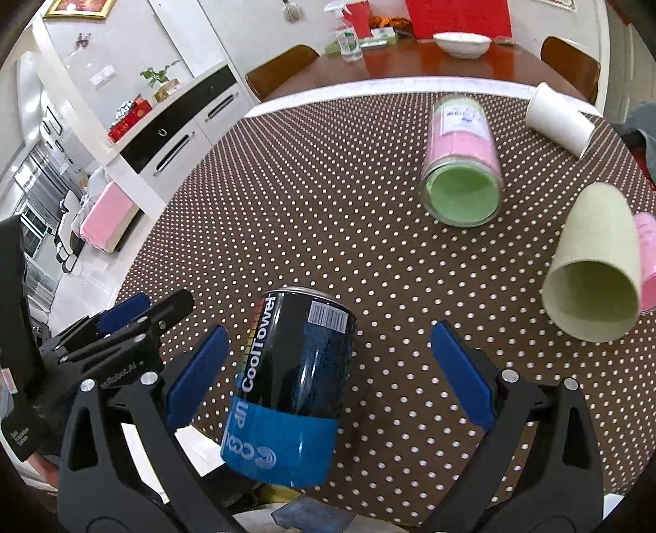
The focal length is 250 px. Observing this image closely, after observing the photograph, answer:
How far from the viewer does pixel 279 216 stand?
0.906 feet

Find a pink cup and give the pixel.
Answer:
(646, 254)

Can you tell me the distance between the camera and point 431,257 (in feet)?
0.624

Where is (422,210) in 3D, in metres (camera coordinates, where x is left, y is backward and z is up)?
(-0.084, -0.218, 0.038)

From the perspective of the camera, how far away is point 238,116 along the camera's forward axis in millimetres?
1322

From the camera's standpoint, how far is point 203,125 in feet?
3.677

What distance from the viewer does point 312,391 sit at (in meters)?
0.109

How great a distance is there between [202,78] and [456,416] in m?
1.603

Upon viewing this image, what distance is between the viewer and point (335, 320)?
0.134m

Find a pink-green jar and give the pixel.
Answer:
(461,160)

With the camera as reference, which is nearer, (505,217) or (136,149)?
(505,217)

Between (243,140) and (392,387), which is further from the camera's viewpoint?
(243,140)

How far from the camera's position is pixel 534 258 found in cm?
15.6

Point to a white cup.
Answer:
[560, 119]

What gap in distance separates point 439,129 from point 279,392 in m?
0.220

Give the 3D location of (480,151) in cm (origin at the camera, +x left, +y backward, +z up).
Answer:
(-11.0, -15.0, 7.4)

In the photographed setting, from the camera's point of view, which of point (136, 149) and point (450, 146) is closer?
point (450, 146)

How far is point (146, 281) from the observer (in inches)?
11.95

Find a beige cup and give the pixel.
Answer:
[595,267]

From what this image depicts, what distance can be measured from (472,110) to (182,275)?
371 mm

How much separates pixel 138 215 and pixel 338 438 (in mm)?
3131
